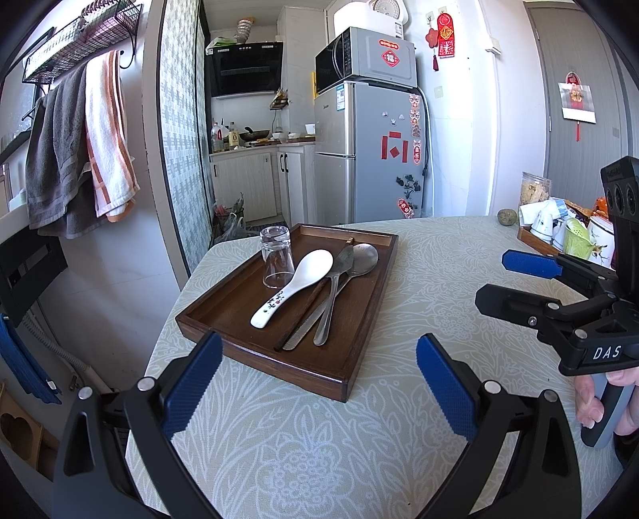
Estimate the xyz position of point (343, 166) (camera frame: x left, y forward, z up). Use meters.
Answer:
(-0.103, 0.909, 0.387)

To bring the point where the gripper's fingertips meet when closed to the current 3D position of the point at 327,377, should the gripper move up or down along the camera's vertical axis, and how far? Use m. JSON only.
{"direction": "down", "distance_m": 0.043}

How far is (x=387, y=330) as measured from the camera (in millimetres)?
231

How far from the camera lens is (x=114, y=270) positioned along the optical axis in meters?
0.55

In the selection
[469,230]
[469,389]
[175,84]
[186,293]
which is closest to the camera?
[469,389]

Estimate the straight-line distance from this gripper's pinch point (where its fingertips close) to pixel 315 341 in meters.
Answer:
0.09

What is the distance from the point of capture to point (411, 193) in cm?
101.9

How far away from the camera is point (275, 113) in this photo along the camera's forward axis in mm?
2164

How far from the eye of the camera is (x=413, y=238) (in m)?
0.43

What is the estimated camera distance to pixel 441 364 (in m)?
0.08

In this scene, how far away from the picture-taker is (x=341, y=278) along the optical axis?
0.30 m

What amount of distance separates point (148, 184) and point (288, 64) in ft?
6.27

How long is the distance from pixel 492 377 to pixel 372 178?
902 millimetres

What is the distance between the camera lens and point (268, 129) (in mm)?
2221

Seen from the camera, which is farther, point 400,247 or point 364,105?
point 364,105

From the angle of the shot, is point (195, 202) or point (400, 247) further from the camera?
point (195, 202)

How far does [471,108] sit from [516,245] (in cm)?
66.0

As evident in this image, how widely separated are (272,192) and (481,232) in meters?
1.94

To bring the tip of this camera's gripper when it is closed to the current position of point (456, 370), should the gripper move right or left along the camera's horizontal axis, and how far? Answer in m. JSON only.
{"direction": "right", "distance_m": 0.050}

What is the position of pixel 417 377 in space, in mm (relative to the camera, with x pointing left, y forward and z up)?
(-85, 179, -95)

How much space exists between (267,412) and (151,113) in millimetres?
746

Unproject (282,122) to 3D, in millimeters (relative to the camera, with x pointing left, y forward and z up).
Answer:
(366, 2226, 1470)

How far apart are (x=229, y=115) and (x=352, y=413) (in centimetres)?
263.7

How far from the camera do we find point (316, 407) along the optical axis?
0.530 feet

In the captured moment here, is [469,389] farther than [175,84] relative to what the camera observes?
No

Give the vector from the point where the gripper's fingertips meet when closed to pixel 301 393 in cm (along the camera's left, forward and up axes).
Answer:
(1.2, 4.4, -6.7)

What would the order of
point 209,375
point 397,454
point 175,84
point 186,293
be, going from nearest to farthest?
point 209,375
point 397,454
point 186,293
point 175,84
